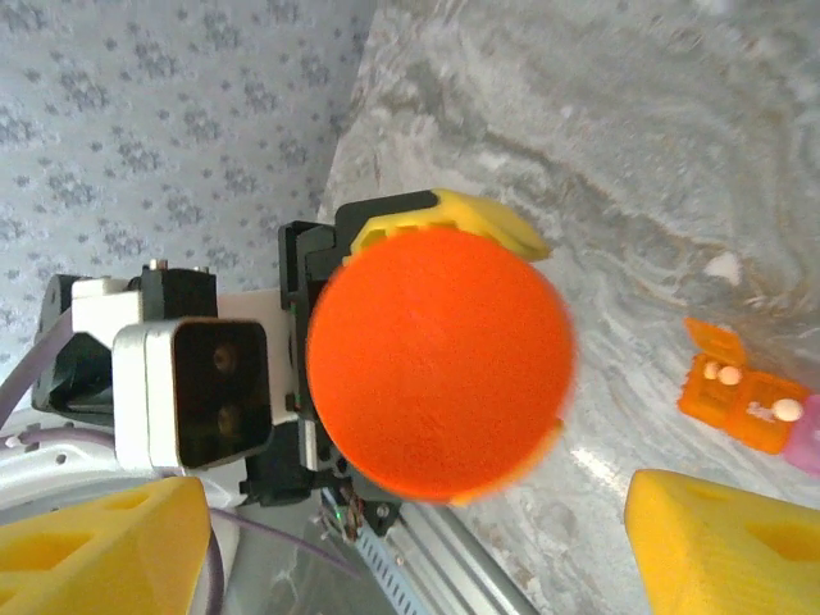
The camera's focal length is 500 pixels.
Q: A rope from the camera is just long enough to reach the white pill at <787, 410>. Would it reach the orange cap at <442, 349> too?
A: Yes
Q: If you removed whichever of the white pill at <787, 410> or the orange cap at <442, 349> is further right in the image, which would remain?
A: The orange cap
Q: If a wiper moved rightward across the whole photo, which would it pass later, the orange cap at <442, 349> or the white pill at <787, 410>?
A: The white pill
Q: Does reaching the orange cap at <442, 349> with the camera take a longer move than reaching the white pill at <787, 410>?
A: No
